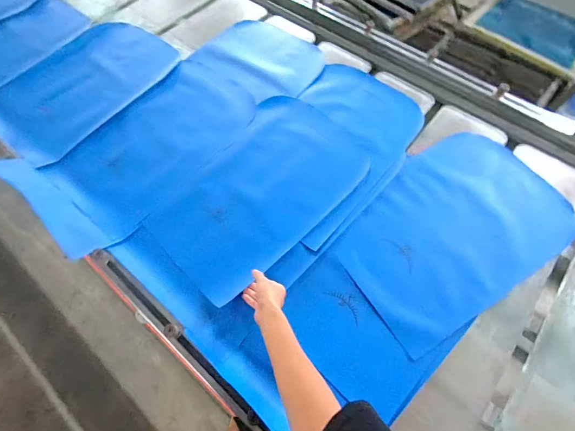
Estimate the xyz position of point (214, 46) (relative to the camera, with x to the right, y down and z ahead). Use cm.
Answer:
(-26.1, -59.9, 113.7)

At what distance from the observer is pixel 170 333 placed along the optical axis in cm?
64.2

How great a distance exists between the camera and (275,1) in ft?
4.205

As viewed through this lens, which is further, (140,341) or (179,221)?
(140,341)

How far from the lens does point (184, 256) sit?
76.3 cm

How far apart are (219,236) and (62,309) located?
3.864 feet

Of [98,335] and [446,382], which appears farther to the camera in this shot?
[98,335]

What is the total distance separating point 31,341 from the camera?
1.391 m

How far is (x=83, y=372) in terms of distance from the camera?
1370 millimetres

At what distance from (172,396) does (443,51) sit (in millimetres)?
2391

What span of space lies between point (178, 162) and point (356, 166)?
1.627ft

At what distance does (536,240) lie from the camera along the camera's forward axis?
2.798ft

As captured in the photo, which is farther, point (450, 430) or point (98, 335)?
point (98, 335)

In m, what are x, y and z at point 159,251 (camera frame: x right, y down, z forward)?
(-0.308, 0.085, 0.754)

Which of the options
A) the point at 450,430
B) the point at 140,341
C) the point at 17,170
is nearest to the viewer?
the point at 450,430

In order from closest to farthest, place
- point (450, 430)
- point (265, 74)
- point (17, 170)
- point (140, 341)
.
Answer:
point (450, 430) < point (17, 170) < point (265, 74) < point (140, 341)

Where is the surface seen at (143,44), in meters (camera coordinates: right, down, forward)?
(-0.505, -0.595, 1.094)

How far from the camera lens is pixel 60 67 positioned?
1047 millimetres

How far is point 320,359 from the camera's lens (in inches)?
27.76

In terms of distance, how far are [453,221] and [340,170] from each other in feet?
0.996

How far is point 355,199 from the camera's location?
869 millimetres

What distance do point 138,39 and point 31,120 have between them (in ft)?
1.481

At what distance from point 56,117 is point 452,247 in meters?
1.164
